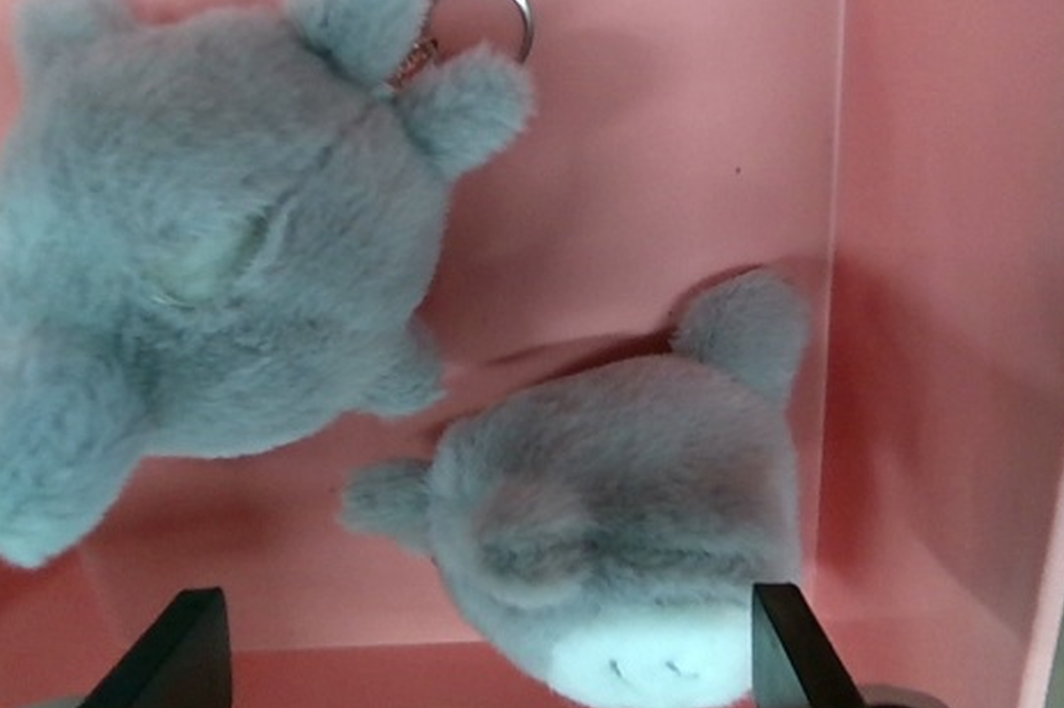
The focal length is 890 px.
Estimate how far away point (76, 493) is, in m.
0.14
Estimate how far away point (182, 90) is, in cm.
15.1
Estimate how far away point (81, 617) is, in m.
0.26
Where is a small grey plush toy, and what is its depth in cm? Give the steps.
Pixel: (601, 516)
Opposite edges: (554, 380), (721, 707)
Apparent span = √((721 − 554)² + (707 − 380)²) = 367 px
True span ≈ 7.8 cm
Distance from the camera = focal length × true span / apparent span = 890 × 7.8 / 367 = 18.9 cm
